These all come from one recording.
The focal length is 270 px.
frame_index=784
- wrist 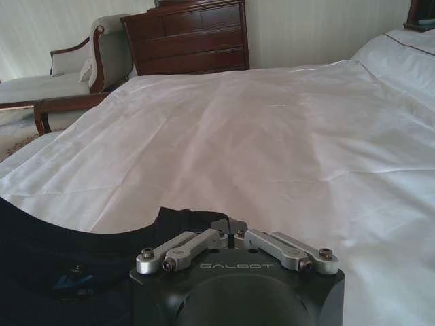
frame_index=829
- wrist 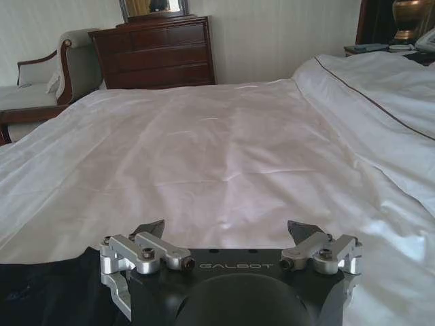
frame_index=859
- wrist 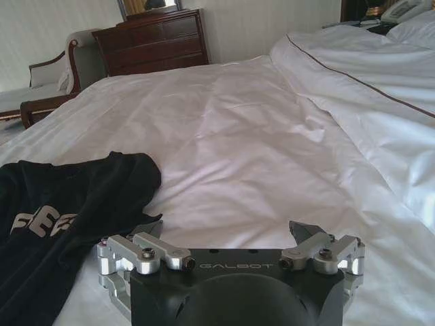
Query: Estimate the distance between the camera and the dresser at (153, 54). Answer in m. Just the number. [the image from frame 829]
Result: 2.61
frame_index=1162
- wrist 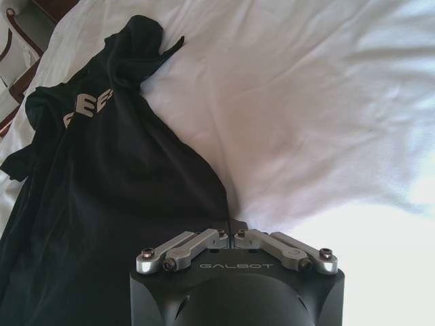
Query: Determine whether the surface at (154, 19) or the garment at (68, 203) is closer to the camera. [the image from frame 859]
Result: garment at (68, 203)
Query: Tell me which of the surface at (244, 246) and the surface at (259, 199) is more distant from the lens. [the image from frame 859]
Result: surface at (259, 199)
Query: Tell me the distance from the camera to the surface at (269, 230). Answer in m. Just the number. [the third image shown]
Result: 0.37
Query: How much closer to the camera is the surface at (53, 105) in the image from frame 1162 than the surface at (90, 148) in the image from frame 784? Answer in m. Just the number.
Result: 0.12
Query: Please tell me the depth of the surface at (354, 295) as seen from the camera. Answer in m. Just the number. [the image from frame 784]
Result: 0.29
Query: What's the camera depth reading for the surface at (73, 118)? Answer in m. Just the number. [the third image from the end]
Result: 1.05
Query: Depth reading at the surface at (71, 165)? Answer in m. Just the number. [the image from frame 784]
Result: 0.64
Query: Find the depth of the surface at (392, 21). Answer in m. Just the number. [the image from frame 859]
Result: 1.59
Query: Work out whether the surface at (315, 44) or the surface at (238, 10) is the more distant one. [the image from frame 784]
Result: surface at (315, 44)
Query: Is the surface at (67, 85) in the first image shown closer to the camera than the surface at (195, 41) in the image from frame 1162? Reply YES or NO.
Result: NO
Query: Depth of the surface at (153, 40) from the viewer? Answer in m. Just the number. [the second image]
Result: 2.54
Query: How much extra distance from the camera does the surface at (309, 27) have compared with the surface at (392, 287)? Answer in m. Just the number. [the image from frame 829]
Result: 2.49
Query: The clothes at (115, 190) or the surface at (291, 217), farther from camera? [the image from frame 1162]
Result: clothes at (115, 190)
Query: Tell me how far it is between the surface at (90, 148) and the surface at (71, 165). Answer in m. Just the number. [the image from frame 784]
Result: 0.07
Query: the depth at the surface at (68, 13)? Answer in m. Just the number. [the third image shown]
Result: 3.11
